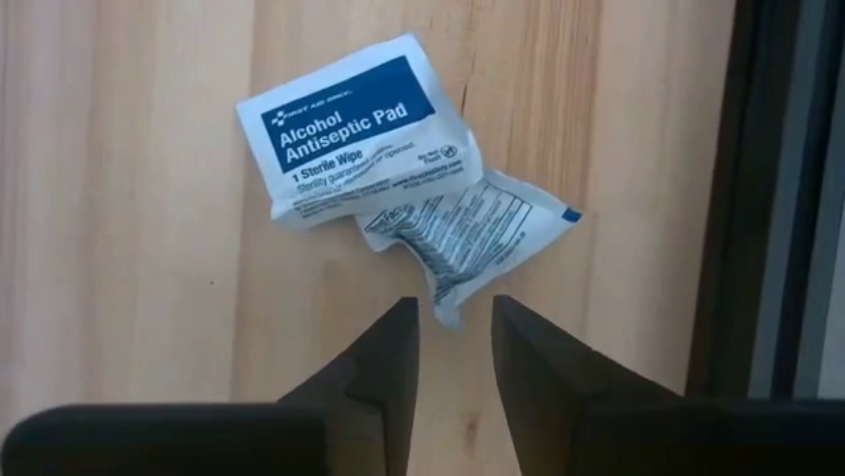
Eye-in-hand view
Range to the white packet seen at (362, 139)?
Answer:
It's 0.103 m away.
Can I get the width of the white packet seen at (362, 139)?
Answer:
My estimate is 0.048 m.
